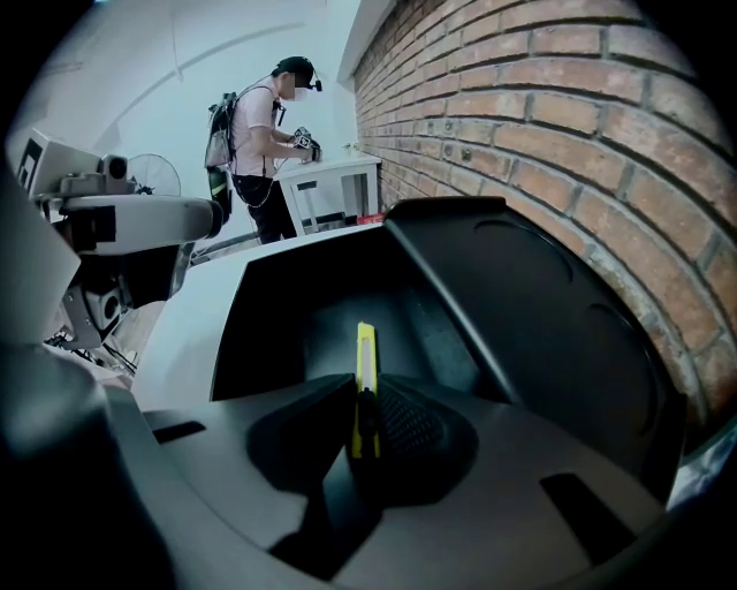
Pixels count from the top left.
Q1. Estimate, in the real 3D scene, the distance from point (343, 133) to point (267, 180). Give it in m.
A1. 1.010 m

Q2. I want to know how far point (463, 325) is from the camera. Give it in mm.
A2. 69 mm

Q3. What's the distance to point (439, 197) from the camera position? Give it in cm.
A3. 13.1 cm

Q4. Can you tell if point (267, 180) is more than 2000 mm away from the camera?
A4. no

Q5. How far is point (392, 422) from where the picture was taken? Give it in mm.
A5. 84 mm

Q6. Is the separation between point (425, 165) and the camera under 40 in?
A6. yes

